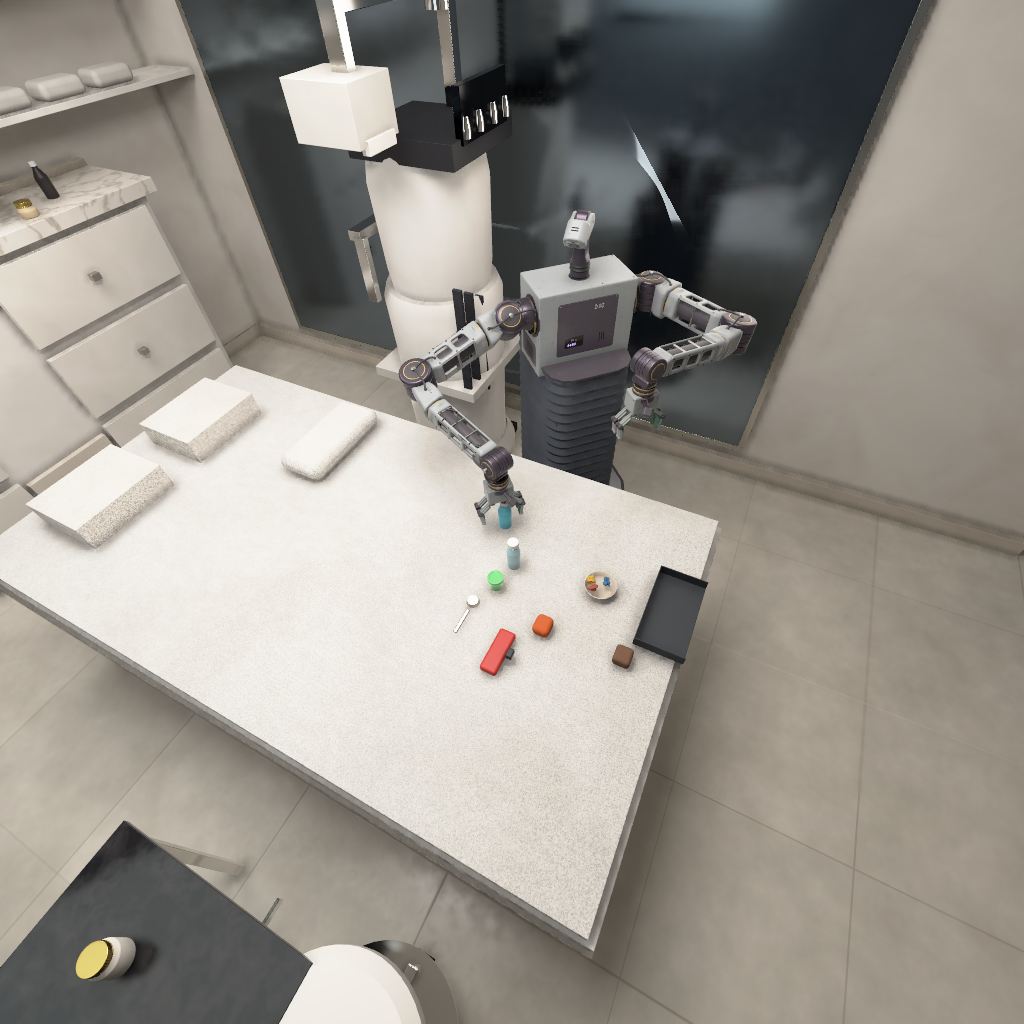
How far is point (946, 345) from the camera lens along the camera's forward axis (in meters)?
2.021

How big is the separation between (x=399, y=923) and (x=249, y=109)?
3.640m

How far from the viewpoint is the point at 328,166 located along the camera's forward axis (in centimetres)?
266.6

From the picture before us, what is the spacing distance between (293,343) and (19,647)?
2.460 m

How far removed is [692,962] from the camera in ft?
5.162

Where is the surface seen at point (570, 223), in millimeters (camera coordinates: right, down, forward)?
(170, -839, 1507)

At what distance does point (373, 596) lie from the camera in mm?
1553

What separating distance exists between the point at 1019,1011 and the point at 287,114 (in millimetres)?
4391

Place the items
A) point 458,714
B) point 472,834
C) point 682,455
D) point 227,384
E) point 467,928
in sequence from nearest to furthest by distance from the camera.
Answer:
point 472,834 → point 458,714 → point 467,928 → point 227,384 → point 682,455

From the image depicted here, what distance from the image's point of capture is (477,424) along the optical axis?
269.1 cm

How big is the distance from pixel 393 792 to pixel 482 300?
186.0 cm

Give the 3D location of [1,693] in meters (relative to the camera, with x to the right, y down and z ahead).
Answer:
(-2.154, 0.766, 2.187)

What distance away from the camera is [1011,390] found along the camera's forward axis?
2.029 meters

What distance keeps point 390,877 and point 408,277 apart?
2217 mm

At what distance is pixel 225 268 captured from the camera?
11.573 ft

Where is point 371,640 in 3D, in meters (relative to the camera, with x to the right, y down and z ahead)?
(-0.396, 0.362, 1.461)

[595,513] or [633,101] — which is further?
[633,101]

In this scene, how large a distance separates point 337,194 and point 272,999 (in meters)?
3.213

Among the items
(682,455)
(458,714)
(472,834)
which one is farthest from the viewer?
(682,455)

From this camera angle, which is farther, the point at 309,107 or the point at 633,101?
the point at 633,101

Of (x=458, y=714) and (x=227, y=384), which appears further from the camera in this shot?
(x=227, y=384)

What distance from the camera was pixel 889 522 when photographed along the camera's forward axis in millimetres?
2614

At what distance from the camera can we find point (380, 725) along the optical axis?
1310 millimetres
